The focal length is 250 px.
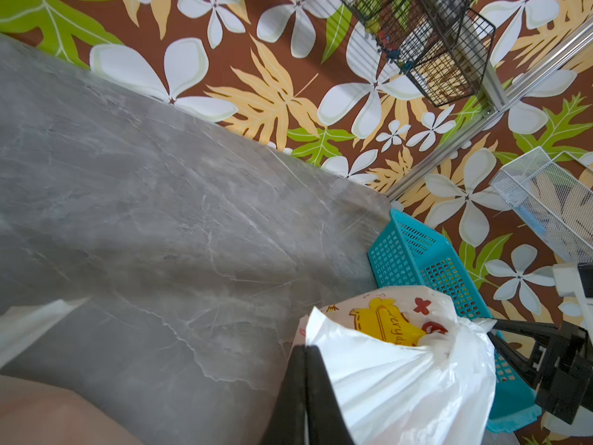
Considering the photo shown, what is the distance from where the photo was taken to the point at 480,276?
2.175ft

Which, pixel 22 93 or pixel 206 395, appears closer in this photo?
pixel 206 395

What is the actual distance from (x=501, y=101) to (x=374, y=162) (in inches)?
13.93

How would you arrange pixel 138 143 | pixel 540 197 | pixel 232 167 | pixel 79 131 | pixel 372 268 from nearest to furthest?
pixel 79 131, pixel 138 143, pixel 232 167, pixel 372 268, pixel 540 197

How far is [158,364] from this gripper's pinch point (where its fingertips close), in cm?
19.8

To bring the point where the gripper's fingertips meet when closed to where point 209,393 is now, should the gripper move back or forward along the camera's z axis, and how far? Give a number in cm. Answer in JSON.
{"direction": "forward", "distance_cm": 14.5}

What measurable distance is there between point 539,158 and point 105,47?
34.21 inches

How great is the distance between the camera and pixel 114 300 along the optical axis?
236mm

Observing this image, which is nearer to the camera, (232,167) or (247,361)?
(247,361)

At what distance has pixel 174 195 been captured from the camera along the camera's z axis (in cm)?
33.7

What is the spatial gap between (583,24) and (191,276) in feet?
3.17

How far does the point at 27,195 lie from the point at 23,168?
31 mm

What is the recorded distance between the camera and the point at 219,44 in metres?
0.41

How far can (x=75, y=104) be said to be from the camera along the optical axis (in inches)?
12.70

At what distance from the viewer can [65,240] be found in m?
0.24

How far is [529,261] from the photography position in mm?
590

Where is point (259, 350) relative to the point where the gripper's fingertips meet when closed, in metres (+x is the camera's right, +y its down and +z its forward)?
(-0.045, 0.090, 0.196)

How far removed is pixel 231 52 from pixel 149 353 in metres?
0.43

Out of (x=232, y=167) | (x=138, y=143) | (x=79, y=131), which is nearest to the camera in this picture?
(x=79, y=131)

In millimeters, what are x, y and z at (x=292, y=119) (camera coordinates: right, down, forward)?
(-9, -215, 558)

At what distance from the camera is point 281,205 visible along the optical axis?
1.528ft

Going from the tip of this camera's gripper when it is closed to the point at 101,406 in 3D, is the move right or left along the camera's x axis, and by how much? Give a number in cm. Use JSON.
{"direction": "left", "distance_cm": 15.1}

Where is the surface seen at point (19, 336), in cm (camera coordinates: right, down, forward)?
(-20.3, 7.8, 19.0)

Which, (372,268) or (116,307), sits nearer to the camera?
(116,307)

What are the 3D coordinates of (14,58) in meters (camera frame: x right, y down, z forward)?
(-0.338, -0.185, 0.307)

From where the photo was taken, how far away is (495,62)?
0.57 metres

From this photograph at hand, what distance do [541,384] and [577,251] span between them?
0.34 meters
